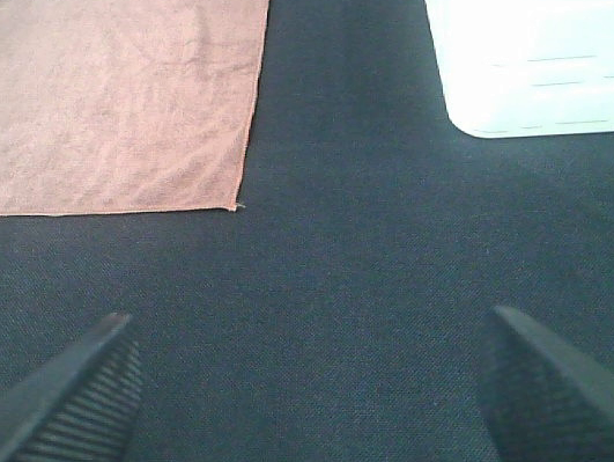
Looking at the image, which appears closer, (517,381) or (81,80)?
(517,381)

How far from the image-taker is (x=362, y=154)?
0.47 meters

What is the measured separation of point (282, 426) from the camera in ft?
1.12

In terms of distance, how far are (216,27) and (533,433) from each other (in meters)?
0.56

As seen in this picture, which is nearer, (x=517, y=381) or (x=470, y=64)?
(x=517, y=381)

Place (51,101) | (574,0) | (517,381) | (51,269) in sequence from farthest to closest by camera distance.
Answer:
(51,101) > (51,269) > (574,0) > (517,381)

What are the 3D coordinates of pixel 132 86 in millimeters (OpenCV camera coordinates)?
(-164, -136, 540)

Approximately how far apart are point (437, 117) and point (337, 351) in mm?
226

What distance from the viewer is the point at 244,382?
359mm

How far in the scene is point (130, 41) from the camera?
22.90 inches

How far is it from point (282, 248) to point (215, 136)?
0.14 metres

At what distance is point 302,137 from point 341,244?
11.6cm

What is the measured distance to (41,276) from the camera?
0.42m

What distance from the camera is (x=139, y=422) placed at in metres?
0.35

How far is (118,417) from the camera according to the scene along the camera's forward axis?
108mm

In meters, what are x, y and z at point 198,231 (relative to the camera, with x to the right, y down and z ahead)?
(-0.081, 0.000, 0.431)

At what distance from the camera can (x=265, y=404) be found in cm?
35.0

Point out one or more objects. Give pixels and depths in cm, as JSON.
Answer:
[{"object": "white plastic bin", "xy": [548, 39], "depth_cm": 37.4}]
